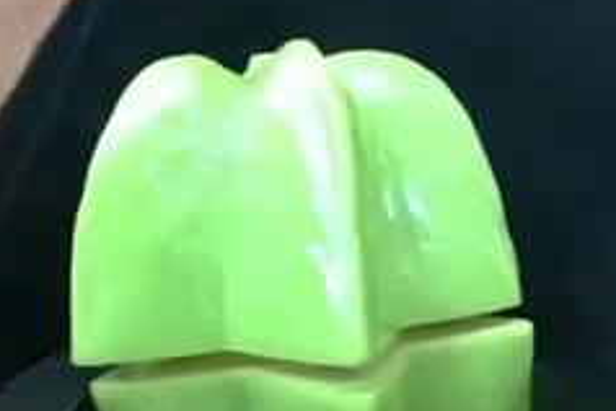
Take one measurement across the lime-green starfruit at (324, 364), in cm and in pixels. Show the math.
Real size ≈ 4.9 cm
Edge pixels: (81, 364), (529, 364)
Size in the image = 529 − 81 = 448 px
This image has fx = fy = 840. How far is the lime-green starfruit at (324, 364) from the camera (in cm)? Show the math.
Distance from the camera = focal length × real size / size in the image = 840 × 4.9 / 448 = 9.2 cm
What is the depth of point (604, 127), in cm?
12.0
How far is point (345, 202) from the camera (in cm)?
8.4
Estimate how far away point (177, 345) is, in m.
0.088
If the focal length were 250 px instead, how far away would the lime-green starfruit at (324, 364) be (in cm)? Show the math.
Distance from the camera = focal length × real size / size in the image = 250 × 4.9 / 448 = 2.7 cm
